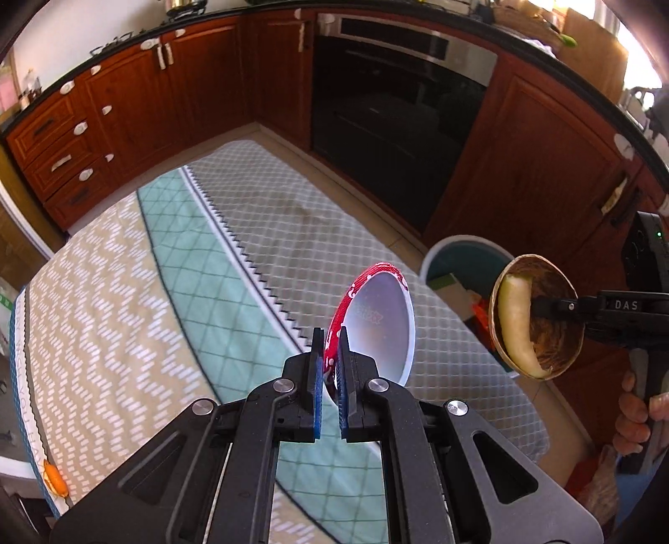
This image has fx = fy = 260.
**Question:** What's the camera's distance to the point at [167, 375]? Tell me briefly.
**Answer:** Close to 188mm.

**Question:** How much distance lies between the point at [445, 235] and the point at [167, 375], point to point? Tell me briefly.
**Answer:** 757mm

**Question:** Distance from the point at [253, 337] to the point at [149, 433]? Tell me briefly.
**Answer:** Roughly 143mm.

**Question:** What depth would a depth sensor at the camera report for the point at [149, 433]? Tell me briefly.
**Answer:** Looks like 155mm.

